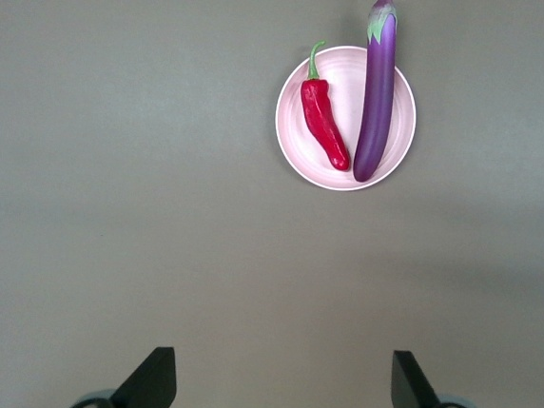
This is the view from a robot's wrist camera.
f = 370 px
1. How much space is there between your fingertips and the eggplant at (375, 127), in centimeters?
39.7 centimeters
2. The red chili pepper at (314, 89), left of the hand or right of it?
right
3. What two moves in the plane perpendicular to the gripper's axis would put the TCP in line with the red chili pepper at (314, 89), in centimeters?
right: 1.9 centimeters / up: 22.5 centimeters
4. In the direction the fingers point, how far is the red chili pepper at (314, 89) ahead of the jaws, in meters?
0.355 meters
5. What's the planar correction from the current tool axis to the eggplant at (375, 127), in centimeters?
right: 10.0 centimeters / up: 17.2 centimeters
